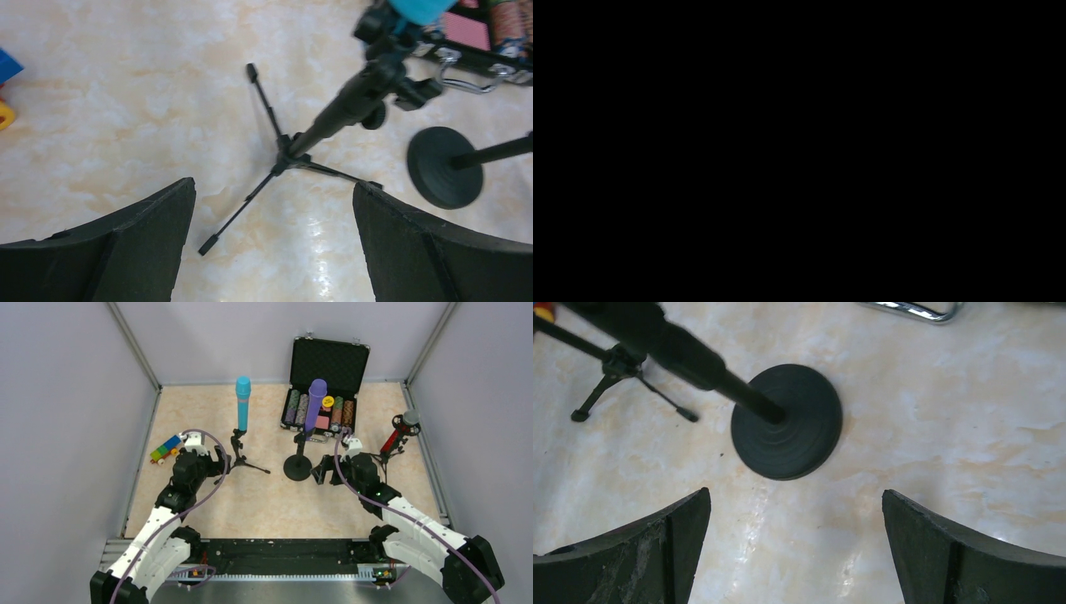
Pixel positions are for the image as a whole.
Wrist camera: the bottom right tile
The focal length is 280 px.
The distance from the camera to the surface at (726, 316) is 32.9 centimeters.
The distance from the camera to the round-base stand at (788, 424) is 25.1 centimeters.
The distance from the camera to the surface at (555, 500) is 39.1 centimeters.
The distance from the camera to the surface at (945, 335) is 22.9 centimeters.
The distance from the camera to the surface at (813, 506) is 24.6 centimeters.
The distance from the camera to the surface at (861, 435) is 24.1 centimeters.
